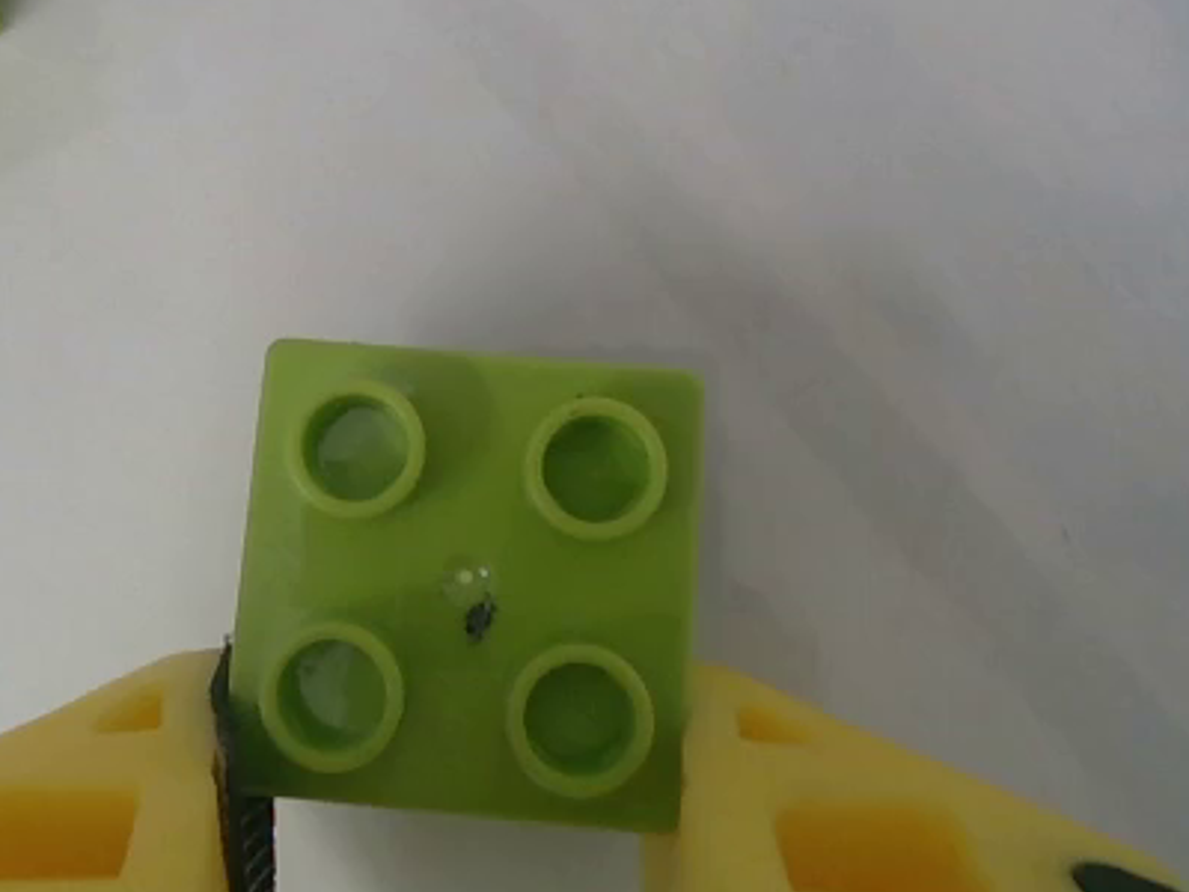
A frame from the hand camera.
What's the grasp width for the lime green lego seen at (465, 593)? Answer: Approx. 3.1 centimeters.
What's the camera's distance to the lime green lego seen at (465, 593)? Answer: Approx. 8.0 centimeters.
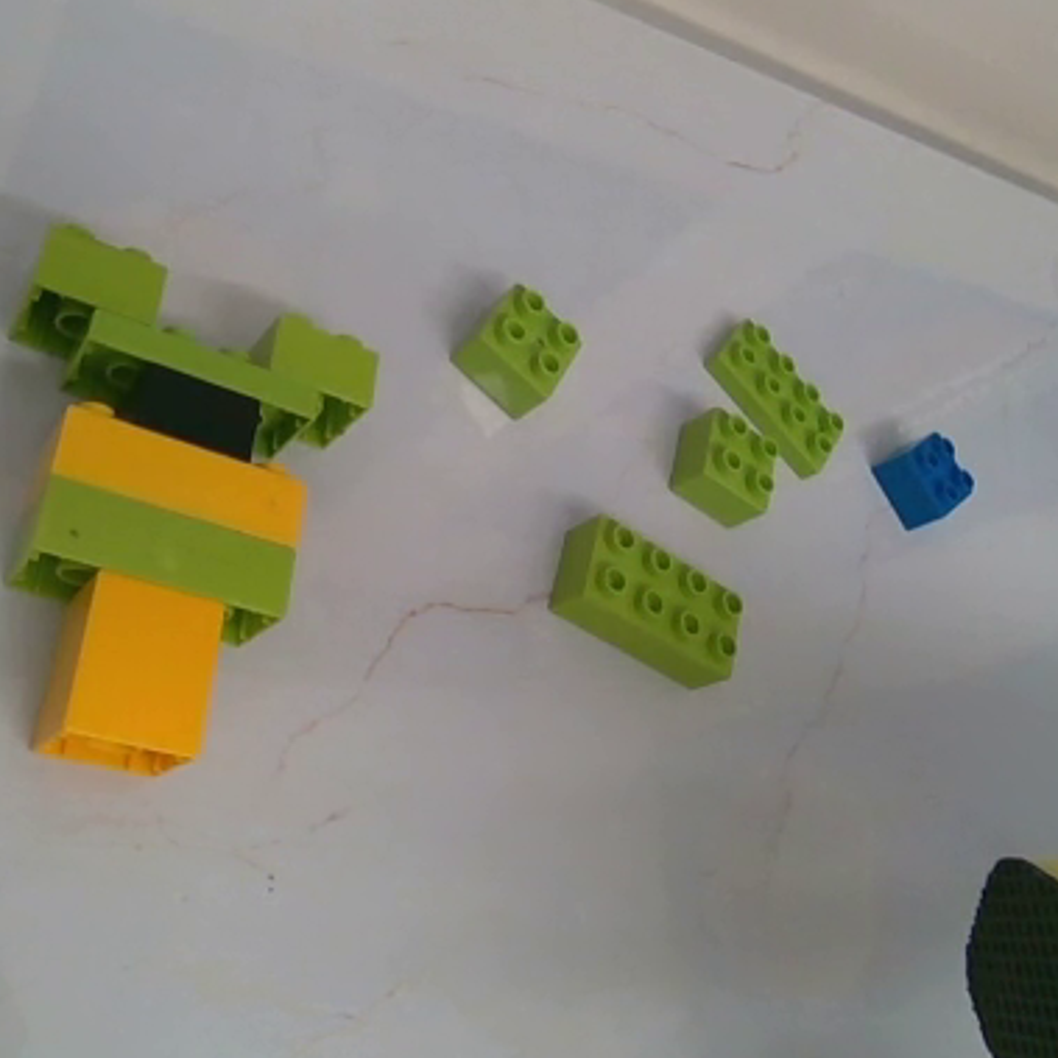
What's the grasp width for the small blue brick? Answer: Approx. 3.1 centimeters.
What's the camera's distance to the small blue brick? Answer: Approx. 45.9 centimeters.
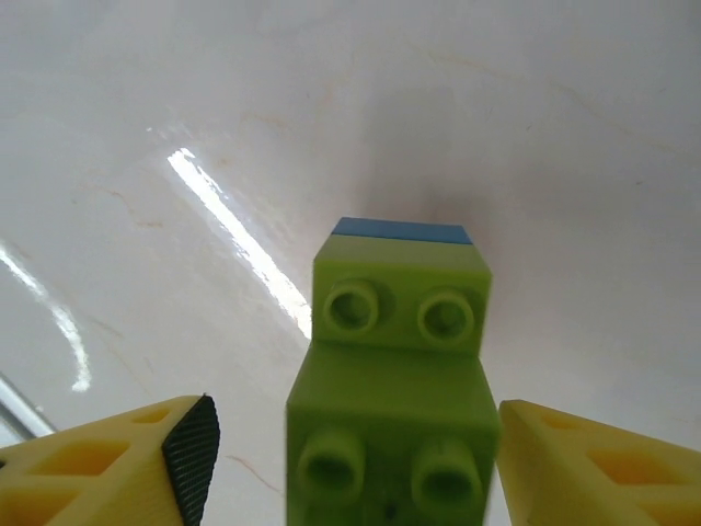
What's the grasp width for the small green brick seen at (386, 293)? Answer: Approx. 3.1 centimeters.
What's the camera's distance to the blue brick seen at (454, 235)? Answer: Approx. 10.0 centimeters.
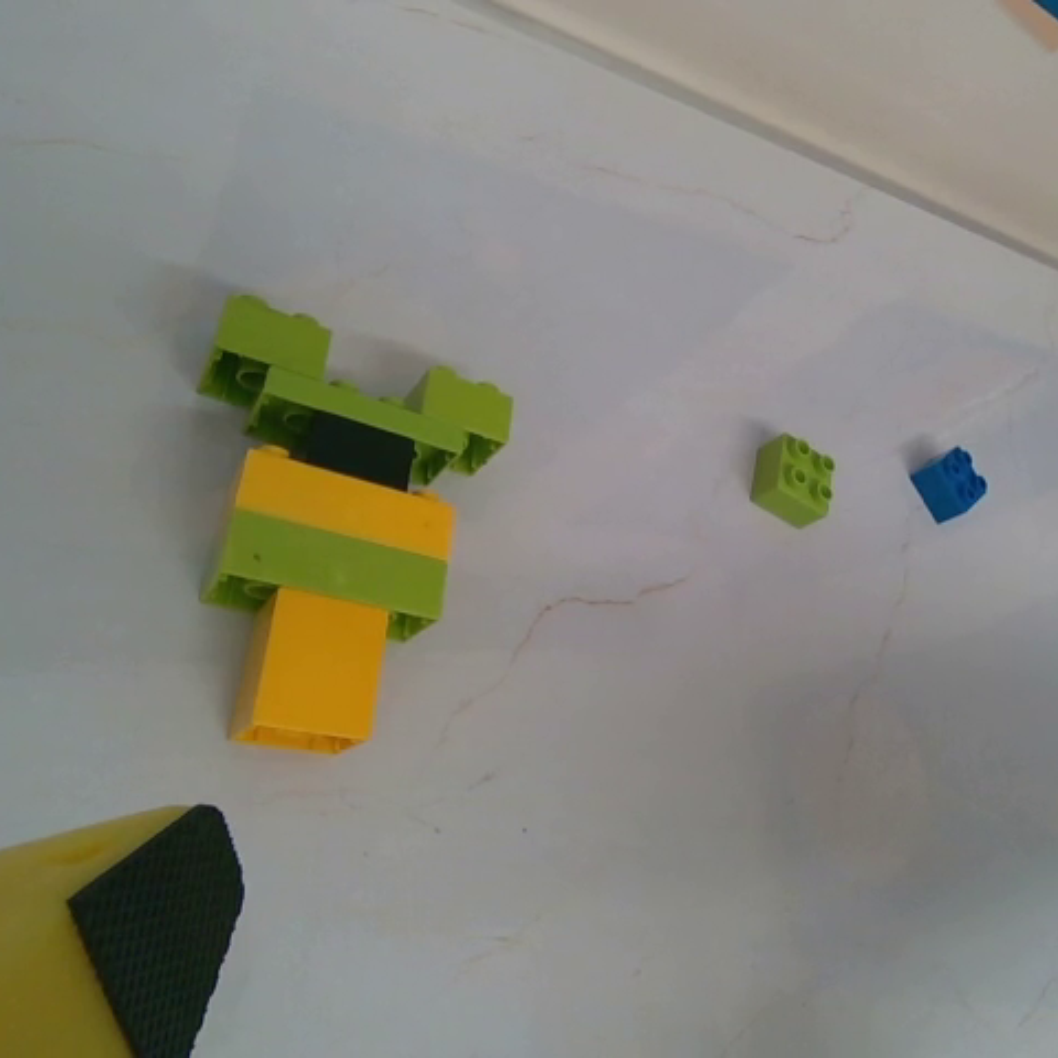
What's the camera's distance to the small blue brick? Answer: Approx. 46.7 centimeters.
